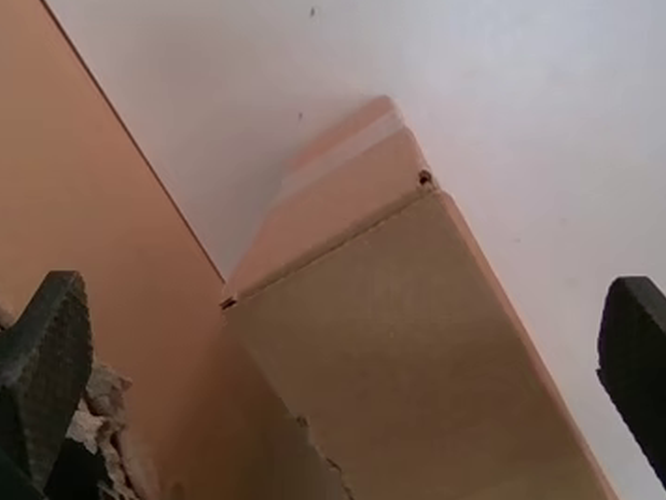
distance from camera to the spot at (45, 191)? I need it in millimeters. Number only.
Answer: 250
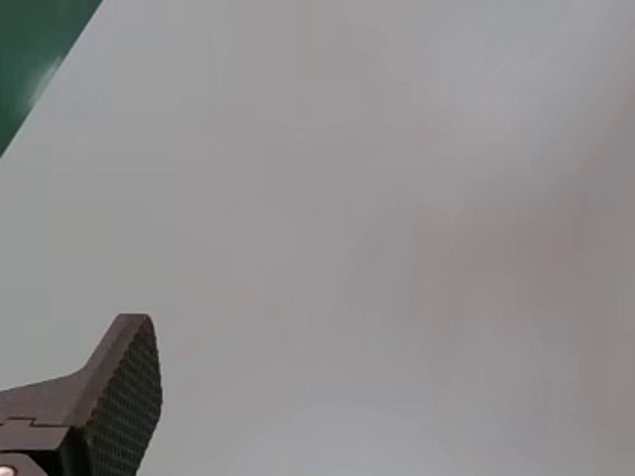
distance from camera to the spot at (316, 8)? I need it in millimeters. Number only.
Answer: 511
